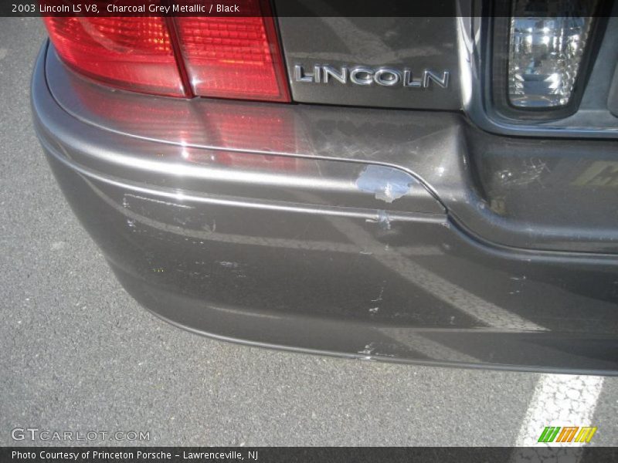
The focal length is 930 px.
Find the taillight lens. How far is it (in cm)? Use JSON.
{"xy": [120, 52], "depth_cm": 114.1}
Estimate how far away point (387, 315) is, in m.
1.20
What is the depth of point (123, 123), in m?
1.15
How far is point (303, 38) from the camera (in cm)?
105.6
